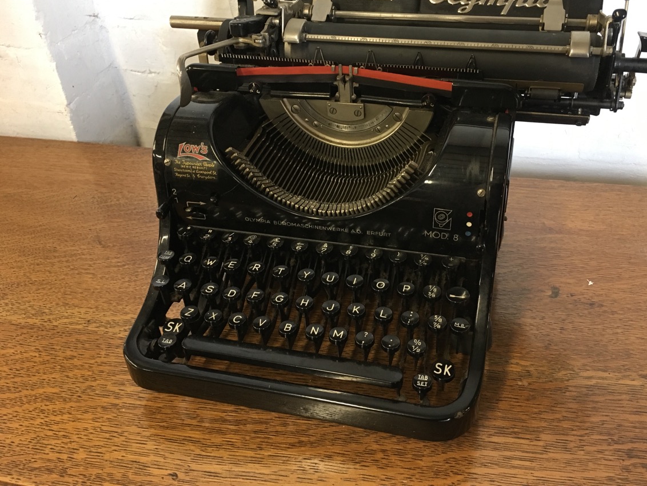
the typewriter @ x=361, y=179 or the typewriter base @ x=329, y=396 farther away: typewriter
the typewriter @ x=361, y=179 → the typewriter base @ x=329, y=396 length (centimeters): 19.3
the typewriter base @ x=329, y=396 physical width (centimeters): 27.7
